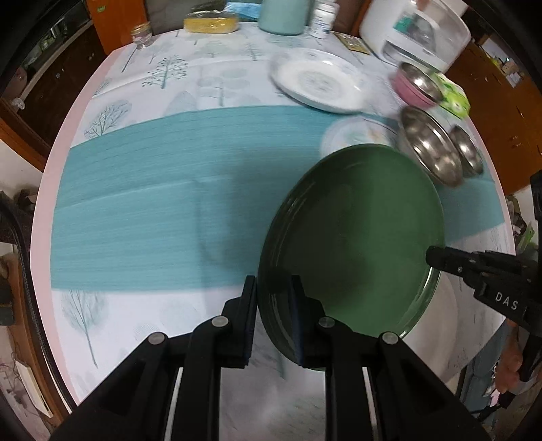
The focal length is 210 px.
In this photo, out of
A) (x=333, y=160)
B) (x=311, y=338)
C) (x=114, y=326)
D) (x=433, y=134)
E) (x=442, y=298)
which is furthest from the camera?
(x=433, y=134)

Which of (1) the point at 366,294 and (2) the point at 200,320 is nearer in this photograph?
(1) the point at 366,294

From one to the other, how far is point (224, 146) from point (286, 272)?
0.574ft

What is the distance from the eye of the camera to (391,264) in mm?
149

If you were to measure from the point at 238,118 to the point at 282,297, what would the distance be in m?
0.23

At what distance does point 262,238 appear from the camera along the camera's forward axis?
0.692 ft

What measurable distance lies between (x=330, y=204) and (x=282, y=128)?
0.16 meters

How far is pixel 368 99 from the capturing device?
0.905ft

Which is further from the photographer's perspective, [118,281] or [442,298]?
[442,298]

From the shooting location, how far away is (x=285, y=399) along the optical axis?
17.2 cm

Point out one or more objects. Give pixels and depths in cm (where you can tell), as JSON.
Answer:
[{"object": "green plate", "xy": [352, 237], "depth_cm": 14.4}, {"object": "round desk", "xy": [102, 112]}]

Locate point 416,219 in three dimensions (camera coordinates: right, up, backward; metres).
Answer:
(0.128, 0.009, -0.149)

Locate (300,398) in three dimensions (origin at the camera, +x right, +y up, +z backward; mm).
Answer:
(34, -187, -174)

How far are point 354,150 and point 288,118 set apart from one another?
0.16m

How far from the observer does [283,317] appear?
123 millimetres

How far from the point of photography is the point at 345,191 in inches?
5.49

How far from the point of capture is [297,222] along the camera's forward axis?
131 millimetres

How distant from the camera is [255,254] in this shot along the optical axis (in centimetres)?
20.7
